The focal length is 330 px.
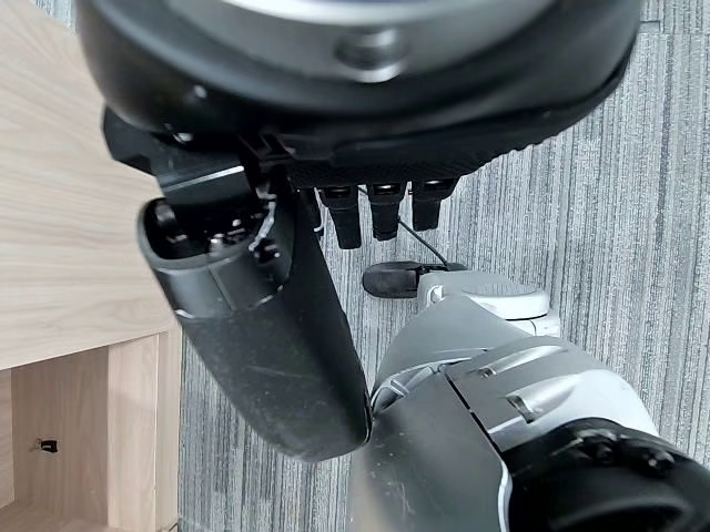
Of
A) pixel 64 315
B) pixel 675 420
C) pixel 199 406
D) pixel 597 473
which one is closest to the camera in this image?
pixel 597 473

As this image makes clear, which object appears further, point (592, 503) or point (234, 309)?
point (592, 503)

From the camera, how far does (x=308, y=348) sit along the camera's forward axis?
74 mm

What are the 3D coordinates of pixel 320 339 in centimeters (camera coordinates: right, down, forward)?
(-0.8, 1.4, 7.6)

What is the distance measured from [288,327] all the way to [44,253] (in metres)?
0.505

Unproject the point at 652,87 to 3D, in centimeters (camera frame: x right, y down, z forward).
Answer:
(48.3, -30.6, 53.2)

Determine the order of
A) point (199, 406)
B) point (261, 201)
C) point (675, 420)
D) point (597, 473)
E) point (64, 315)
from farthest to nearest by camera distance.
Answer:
point (199, 406) > point (675, 420) > point (64, 315) > point (597, 473) > point (261, 201)

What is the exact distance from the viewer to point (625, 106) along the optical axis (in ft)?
1.779

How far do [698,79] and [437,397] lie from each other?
2.368ft

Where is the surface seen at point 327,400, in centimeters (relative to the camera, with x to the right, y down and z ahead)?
(-0.7, 3.2, 8.6)

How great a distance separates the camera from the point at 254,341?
69 mm

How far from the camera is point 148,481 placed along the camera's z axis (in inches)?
25.11

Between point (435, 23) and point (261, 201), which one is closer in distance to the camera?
point (435, 23)

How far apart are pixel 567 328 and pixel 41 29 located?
84.6 centimetres

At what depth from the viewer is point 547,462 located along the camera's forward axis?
119mm

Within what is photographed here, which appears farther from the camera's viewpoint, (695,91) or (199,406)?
(199,406)

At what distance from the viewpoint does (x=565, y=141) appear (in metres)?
0.561

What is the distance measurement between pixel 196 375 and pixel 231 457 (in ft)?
0.599

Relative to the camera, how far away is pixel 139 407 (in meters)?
0.637

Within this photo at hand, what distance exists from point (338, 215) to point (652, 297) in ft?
2.143

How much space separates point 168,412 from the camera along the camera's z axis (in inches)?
26.00

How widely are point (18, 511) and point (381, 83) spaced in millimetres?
1045

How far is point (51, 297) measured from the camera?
0.424m
